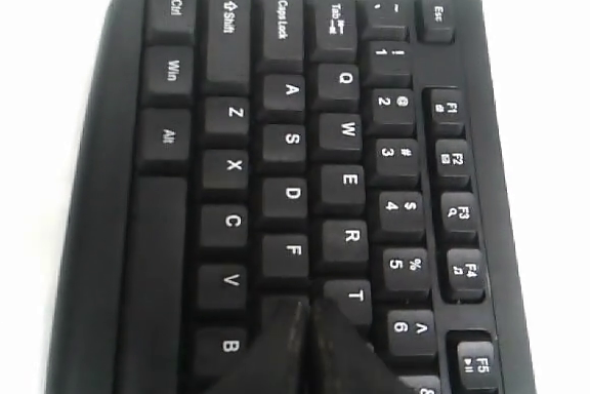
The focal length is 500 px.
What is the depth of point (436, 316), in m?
0.156
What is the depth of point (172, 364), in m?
0.144
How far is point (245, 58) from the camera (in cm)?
17.2
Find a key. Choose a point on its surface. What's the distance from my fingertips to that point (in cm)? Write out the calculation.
Where the fingertips would meet: at (308, 360), depth ~ 12.0 cm
Key: at (225, 50), depth ~ 17.3 cm
Forward = object depth - fingertip depth = 17.3 - 12.0 = 5.3 cm
Right of the fingertips ~ -2.8 cm
Down from the fingertips ~ -9.1 cm
Distance = sqrt(forward**2 + right**2 + down**2) = sqrt(5.3**2 + (-2.8)**2 + (-9.1)**2) = 10.9 cm
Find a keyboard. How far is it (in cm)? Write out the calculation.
Location: (296, 147)
Opposite edges: (66, 240), (510, 228)
Size in the image = sqrt((510 - 66)**2 + (240 - 228)**2) = 444 px
True size ~ 14.2 cm
Depth = focal length * true size / size in the image = 500 * 14.2 / 444 = 16.0 cm
